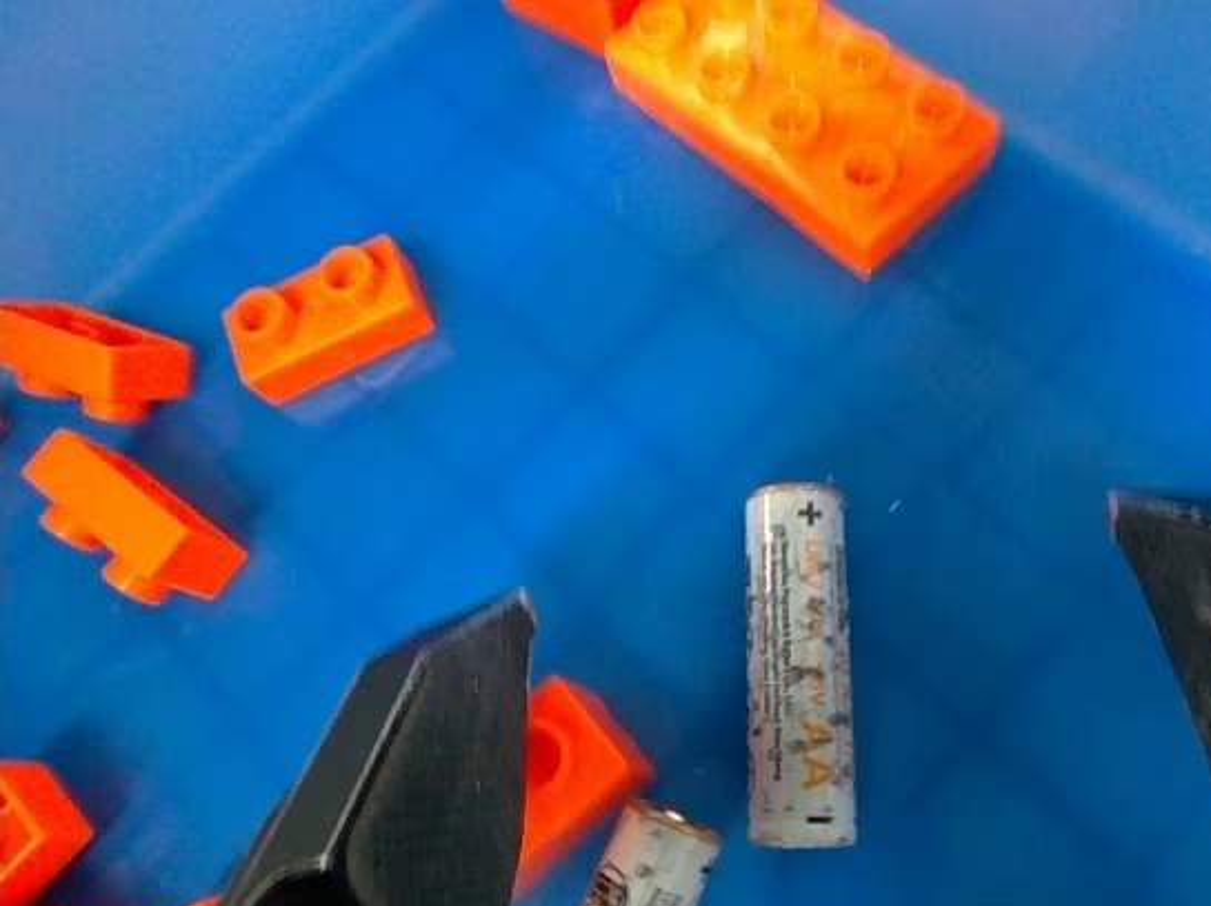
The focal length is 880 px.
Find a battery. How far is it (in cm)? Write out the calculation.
Pixel: (796, 594)
Endpoints: (797, 484), (802, 846)
Span in the image = √((802 - 797)² + (846 - 484)²) = 362 px
Physical span ≈ 4.9 cm
Depth = focal length · physical span / span in the image = 880 · 4.9 / 362 = 11.9 cm
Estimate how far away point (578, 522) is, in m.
0.141
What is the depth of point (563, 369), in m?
0.149
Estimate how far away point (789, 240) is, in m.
0.147
